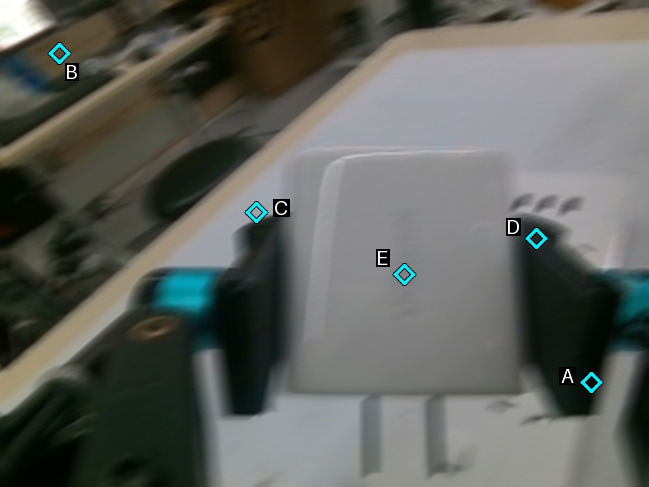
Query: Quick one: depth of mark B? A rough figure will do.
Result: About 213 centimeters.
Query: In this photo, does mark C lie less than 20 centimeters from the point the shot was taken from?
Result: Nope
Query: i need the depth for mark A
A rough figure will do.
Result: Around 6 centimeters.
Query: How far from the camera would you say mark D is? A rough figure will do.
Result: Estimated at 8 centimeters.
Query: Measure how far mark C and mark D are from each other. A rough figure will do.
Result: ~37 centimeters
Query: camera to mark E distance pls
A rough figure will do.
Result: That's 8 centimeters.
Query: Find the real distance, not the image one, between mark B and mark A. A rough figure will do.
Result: I get 259 centimeters.
